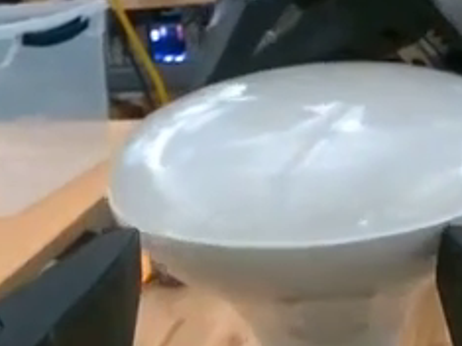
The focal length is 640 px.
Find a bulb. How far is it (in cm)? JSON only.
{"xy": [297, 175], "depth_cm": 12.4}
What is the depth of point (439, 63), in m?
0.232
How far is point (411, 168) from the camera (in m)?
0.121
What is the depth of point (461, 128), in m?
0.129
